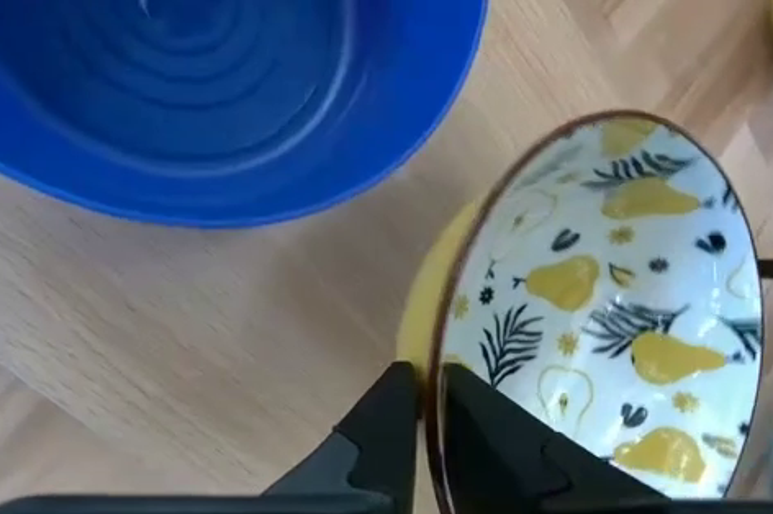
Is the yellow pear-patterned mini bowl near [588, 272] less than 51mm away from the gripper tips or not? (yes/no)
No.

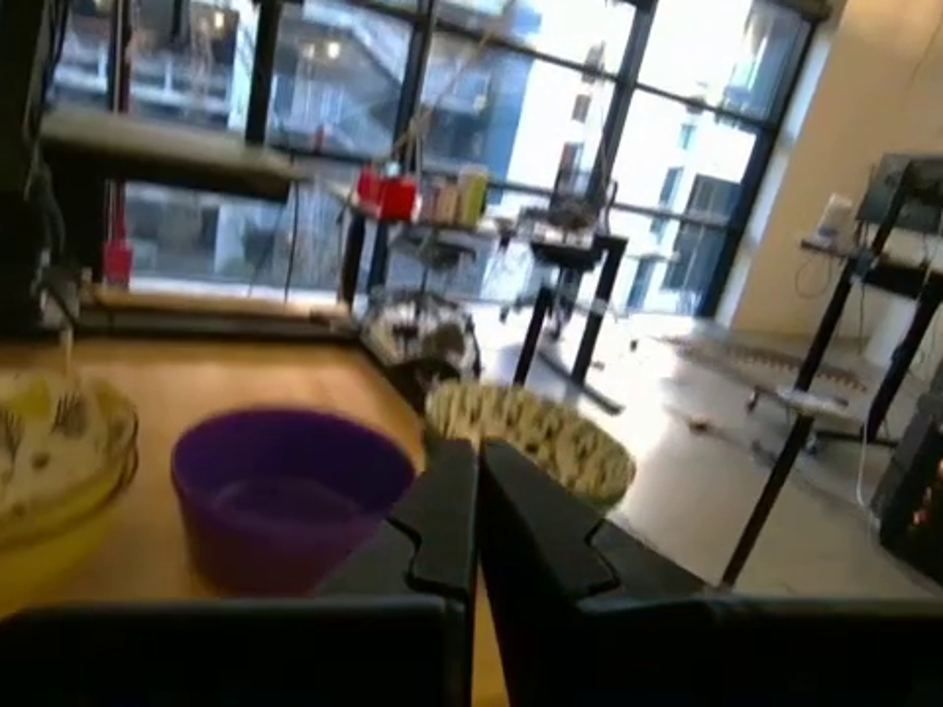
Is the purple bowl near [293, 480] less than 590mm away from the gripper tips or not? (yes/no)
Yes.

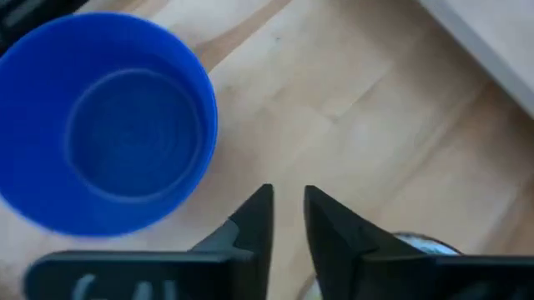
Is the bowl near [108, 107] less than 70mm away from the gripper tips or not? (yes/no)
No.

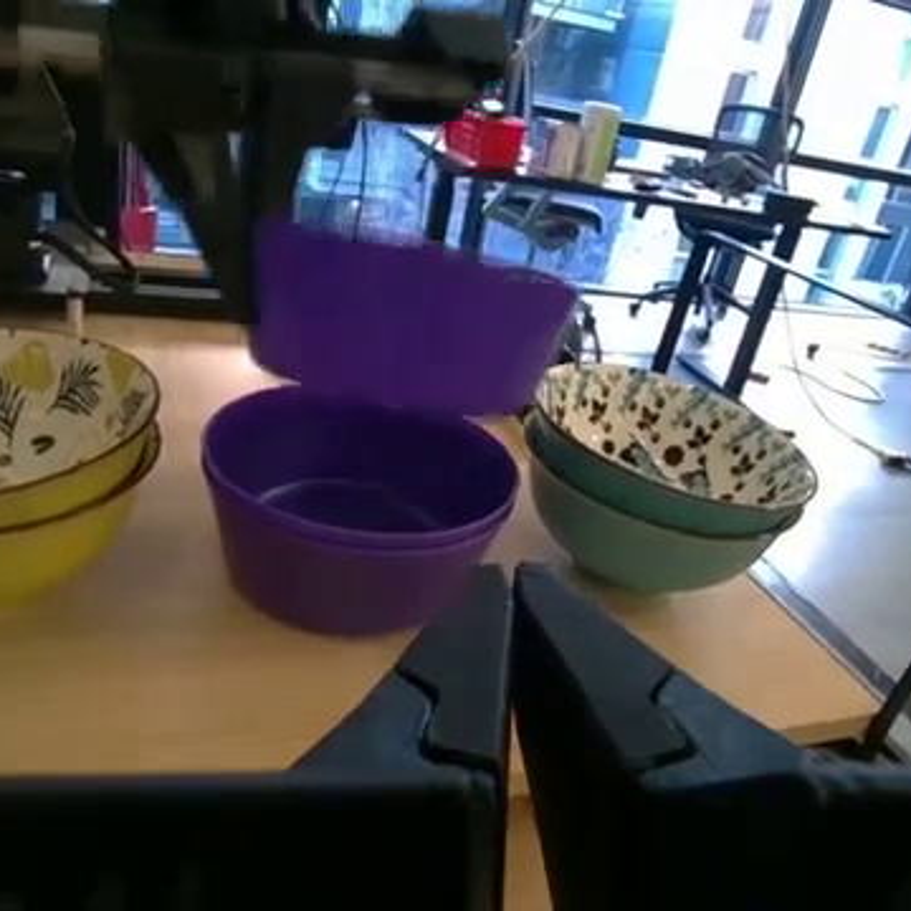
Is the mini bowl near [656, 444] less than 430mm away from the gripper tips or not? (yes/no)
Yes.

